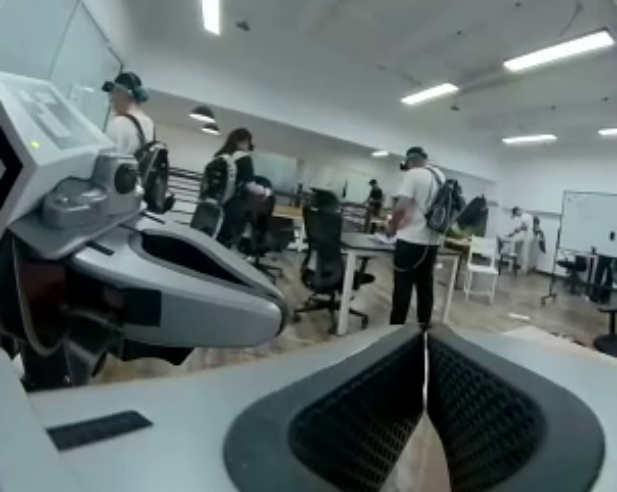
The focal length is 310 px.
Q1. How far from the camera would you say the spot at pixel <356, 170> is in feet?
A1. 18.4 feet

Q2. Find the depth of the spot at pixel <573, 203>. Report lengths in feet.
A2. 10.6 feet

Q3. How far away does the spot at pixel <460, 121> sit from the point where this was shot in feet?
A3. 16.2 feet

Q4. Along the viewing direction, how far away is the spot at pixel <315, 205> in feet?
A4. 8.3 feet

